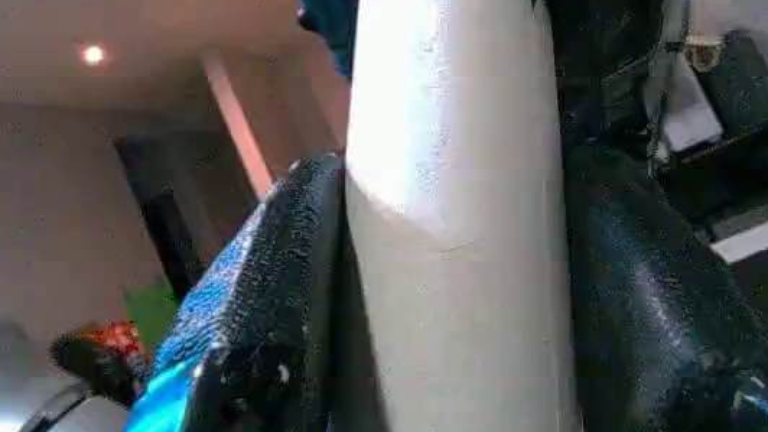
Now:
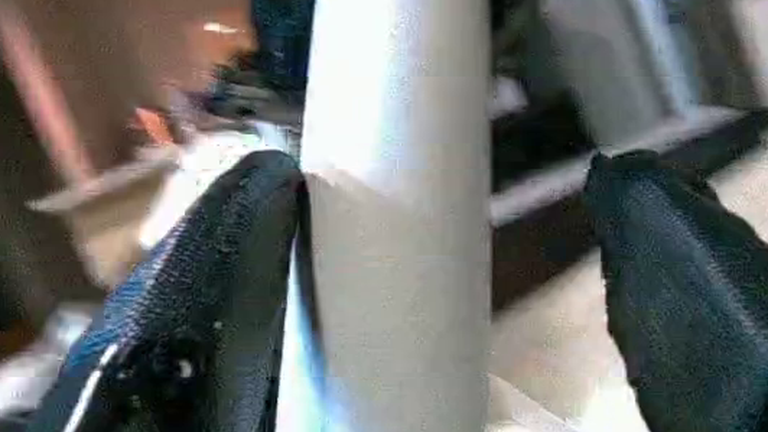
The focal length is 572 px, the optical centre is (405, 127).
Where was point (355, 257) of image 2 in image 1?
moved
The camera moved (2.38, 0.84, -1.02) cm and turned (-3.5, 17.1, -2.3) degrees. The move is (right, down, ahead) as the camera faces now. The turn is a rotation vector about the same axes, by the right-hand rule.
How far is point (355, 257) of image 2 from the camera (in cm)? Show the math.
In image 1: it moved, so can't triangulate
Estimated depth: about 8.8 cm
